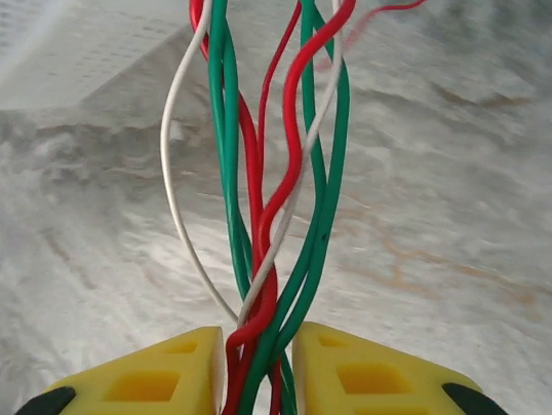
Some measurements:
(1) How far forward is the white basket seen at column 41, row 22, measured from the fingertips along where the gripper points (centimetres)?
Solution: 16.6 centimetres
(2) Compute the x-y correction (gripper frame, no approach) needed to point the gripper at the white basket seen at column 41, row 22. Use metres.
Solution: Left: 0.116 metres; up: 0.063 metres
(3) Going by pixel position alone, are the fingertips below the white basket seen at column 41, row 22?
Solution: Yes
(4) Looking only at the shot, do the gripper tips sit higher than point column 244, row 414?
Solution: Yes
